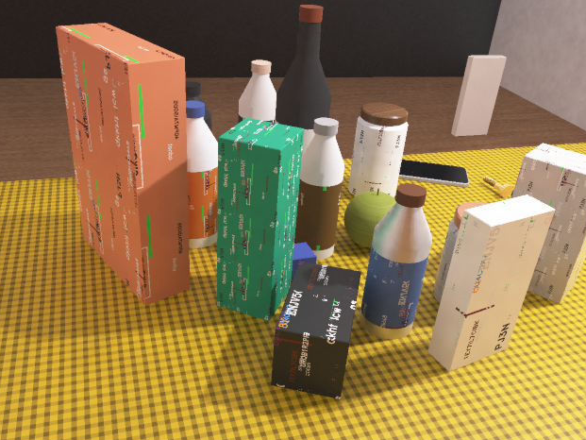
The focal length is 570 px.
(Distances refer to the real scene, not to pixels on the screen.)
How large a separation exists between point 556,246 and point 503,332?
153 mm

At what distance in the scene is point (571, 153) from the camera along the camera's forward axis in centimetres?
70.9

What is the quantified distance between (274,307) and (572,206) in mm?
367

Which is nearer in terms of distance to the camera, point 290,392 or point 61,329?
point 290,392

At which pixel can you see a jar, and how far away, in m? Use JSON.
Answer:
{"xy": [377, 148], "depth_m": 0.886}

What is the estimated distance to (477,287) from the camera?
1.811 ft

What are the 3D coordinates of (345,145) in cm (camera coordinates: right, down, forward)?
(27.0, -37.9, 294.7)

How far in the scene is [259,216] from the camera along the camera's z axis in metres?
0.59

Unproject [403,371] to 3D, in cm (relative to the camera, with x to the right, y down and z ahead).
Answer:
(11.6, 15.9, 59.7)

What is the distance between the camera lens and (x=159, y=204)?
0.61m

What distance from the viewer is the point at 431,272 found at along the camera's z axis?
76.8 cm

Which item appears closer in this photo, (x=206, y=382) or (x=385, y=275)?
(x=206, y=382)

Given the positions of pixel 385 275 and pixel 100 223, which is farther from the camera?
pixel 100 223

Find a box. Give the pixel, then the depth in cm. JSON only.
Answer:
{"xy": [315, 330], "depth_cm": 53.2}

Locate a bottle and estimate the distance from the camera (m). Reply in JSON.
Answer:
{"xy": [320, 190], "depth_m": 0.723}

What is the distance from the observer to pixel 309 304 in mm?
566

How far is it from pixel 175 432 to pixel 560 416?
1.212 feet

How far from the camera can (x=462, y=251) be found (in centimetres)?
55.2

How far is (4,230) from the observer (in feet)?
2.56

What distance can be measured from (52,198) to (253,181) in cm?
44.2
